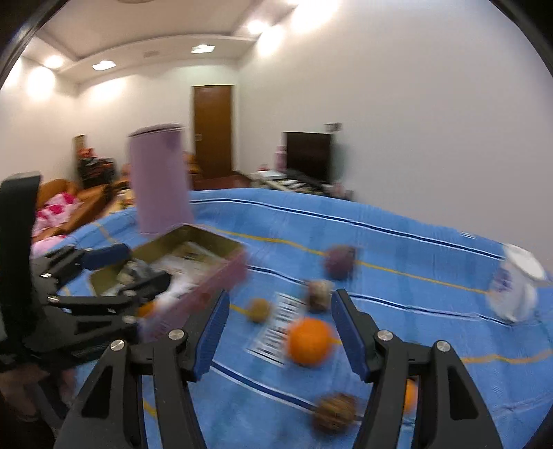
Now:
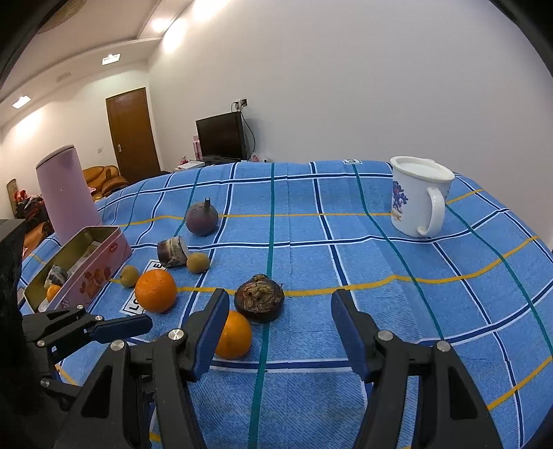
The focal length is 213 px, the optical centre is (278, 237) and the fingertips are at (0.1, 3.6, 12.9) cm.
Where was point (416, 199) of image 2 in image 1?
[516, 290]
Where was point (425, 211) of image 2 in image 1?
[517, 300]
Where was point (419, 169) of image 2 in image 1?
[524, 263]
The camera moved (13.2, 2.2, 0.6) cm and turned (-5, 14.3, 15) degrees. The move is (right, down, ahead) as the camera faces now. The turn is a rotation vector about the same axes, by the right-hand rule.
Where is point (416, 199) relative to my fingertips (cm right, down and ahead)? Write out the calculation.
In image 1: (516, 290)
Lens distortion: too large to triangulate
Estimated depth ≈ 22.8 cm
Right of the camera ≈ 17.6 cm
Down from the camera ≈ -4.9 cm
Offset = (right, down, depth) - fingertips = (17.6, -4.9, 22.8) - (0.1, 3.6, 12.9) = (17.5, -8.5, 9.9) cm
Between the fingers? no
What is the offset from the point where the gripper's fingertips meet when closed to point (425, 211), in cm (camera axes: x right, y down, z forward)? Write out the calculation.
In image 1: (517, 300)
Lens distortion: too large to triangulate
Estimated depth ≈ 22.7 cm
Right of the camera ≈ 19.0 cm
Down from the camera ≈ -3.4 cm
Offset = (right, down, depth) - fingertips = (19.0, -3.4, 22.7) - (0.1, 3.6, 12.9) = (18.9, -7.0, 9.8) cm
Between the fingers? no
